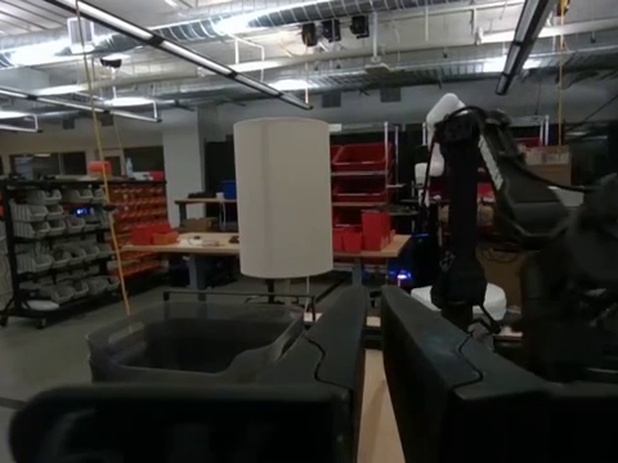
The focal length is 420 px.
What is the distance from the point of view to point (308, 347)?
0.228 ft

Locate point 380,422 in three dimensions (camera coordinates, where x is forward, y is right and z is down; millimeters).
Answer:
(545, 96, 255)

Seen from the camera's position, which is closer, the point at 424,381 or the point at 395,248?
the point at 424,381

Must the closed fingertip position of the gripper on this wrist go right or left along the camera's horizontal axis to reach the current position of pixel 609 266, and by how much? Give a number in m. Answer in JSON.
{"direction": "right", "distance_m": 0.260}

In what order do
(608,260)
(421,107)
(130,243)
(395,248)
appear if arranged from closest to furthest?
(608,260) < (395,248) < (130,243) < (421,107)

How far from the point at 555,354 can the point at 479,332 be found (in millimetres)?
388

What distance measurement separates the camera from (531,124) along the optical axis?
448.2 cm

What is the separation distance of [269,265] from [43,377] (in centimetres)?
246.9

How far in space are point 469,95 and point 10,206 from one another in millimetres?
4558

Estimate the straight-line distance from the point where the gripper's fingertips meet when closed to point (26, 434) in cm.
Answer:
8.3

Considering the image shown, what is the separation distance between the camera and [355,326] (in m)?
0.08

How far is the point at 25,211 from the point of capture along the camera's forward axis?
348.2 cm

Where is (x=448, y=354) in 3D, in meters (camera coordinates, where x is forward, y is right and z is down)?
(0.067, 0.023, 0.020)

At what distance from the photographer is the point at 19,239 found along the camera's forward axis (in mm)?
3474

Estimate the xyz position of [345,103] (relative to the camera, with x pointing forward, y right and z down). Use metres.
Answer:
(4.918, 0.442, -1.512)

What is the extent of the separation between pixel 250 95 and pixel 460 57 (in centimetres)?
238.8

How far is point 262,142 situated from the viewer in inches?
26.13

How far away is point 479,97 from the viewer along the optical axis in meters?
4.63

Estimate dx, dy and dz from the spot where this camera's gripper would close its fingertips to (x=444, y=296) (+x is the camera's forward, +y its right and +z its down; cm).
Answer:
(58.6, 21.4, 9.1)

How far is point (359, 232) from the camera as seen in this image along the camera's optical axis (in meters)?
2.53

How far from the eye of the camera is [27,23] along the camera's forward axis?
3840mm

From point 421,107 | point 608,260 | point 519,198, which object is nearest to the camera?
point 608,260

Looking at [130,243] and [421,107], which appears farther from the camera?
[421,107]

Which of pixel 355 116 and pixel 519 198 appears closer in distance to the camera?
pixel 519 198

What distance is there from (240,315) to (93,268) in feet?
12.67

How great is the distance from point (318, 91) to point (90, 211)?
9.121 feet

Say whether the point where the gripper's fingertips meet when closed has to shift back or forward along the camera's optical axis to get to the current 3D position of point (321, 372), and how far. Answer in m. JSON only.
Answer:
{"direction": "back", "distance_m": 0.046}
